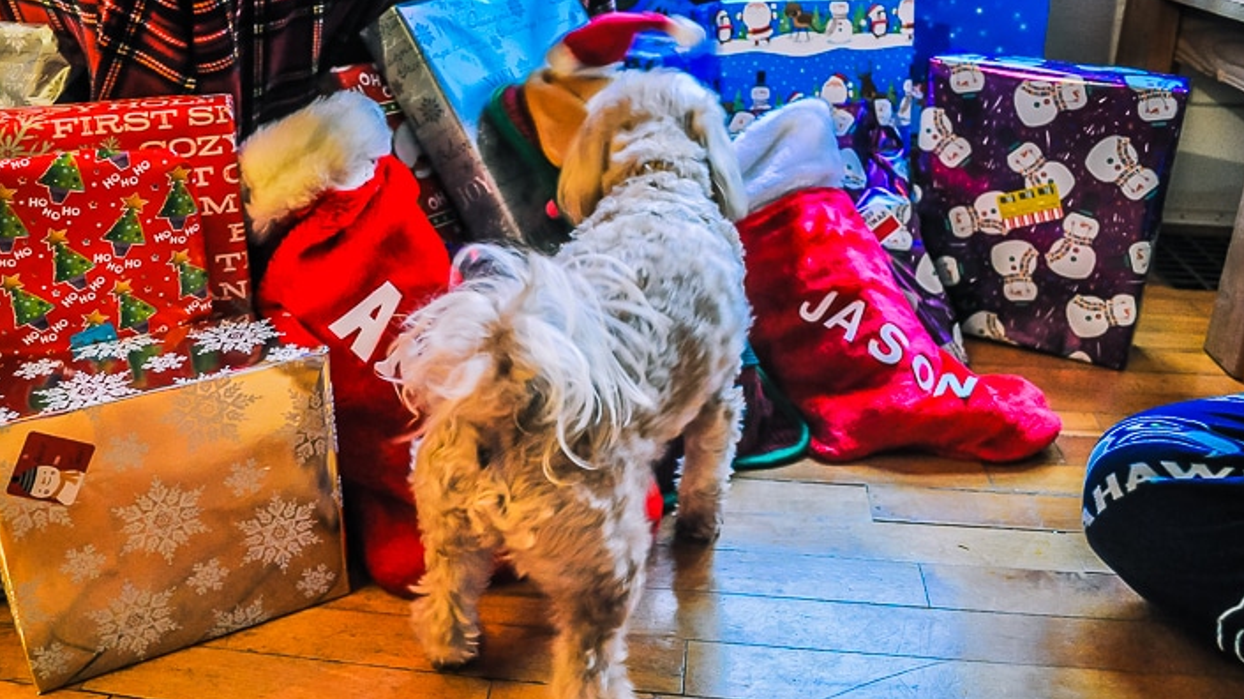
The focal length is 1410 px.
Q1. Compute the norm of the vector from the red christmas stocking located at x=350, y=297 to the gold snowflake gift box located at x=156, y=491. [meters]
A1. 0.231m

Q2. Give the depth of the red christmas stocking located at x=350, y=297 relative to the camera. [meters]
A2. 1.207m

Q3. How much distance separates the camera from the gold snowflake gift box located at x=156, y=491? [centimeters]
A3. 109.9cm

